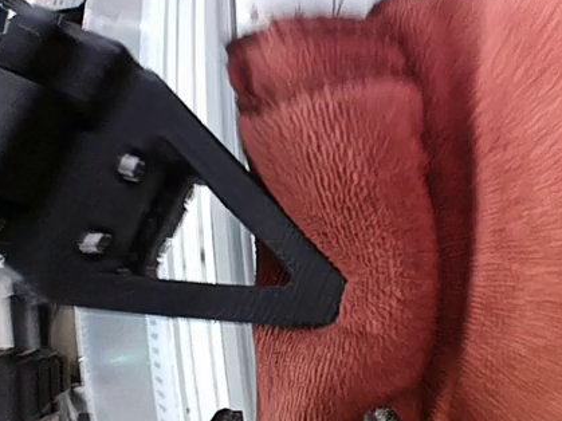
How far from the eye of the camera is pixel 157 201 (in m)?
0.125

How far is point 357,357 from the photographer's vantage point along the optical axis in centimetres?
10.2

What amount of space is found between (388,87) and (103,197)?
0.248ft

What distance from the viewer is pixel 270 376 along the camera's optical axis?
111 mm

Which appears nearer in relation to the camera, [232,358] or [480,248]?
[480,248]

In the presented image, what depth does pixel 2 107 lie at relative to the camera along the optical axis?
8.9 centimetres

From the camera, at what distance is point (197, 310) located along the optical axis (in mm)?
112

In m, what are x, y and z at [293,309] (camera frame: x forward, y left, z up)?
(0.109, -0.003, -0.024)

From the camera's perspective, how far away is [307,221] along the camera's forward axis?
0.362ft

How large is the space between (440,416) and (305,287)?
5.2 centimetres

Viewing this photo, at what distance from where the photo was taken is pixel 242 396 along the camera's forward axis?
23.3 cm

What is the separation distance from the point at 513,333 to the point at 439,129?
0.056 m

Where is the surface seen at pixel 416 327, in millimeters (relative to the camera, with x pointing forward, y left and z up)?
(105, -32, -29)

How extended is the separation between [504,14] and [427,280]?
70mm

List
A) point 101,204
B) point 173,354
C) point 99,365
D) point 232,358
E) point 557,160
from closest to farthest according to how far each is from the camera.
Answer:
1. point 557,160
2. point 101,204
3. point 232,358
4. point 173,354
5. point 99,365

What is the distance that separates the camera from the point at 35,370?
121 mm

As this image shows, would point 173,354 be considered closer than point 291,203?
No

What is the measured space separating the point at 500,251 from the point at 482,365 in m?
0.029

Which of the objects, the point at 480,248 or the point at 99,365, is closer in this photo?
the point at 480,248

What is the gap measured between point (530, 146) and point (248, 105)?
6.9cm

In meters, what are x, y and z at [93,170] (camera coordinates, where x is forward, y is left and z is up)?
(0.106, 0.046, 0.009)

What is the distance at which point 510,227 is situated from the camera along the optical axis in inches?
3.86

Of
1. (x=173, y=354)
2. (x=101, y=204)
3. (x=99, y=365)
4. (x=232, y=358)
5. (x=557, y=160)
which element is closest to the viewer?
(x=557, y=160)
